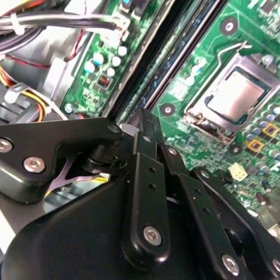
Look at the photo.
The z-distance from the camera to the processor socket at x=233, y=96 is 18 cm.
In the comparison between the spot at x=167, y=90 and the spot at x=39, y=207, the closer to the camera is the spot at x=39, y=207.
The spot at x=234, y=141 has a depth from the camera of 21 cm.
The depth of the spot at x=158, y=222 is 7 cm.
